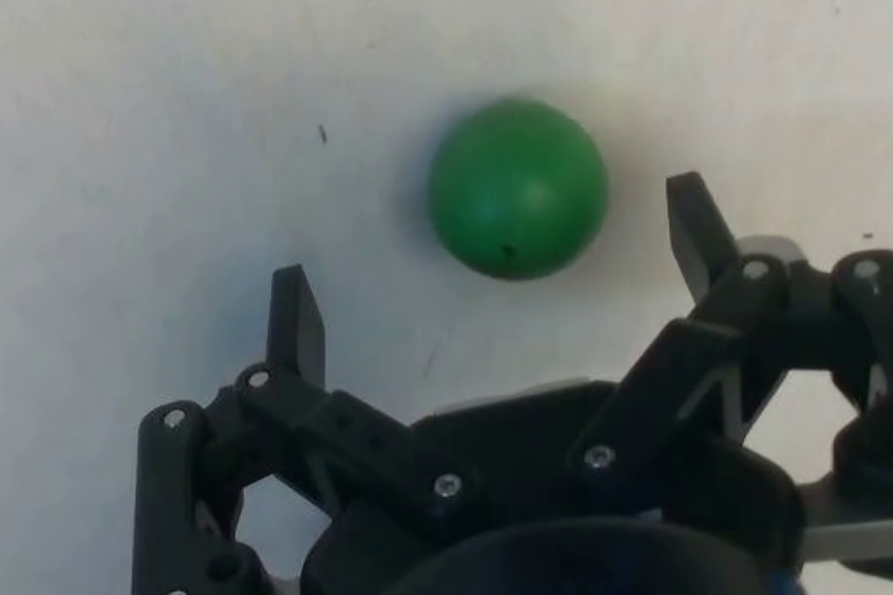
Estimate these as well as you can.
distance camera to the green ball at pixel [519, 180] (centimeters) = 23.4
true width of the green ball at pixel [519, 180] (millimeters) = 42
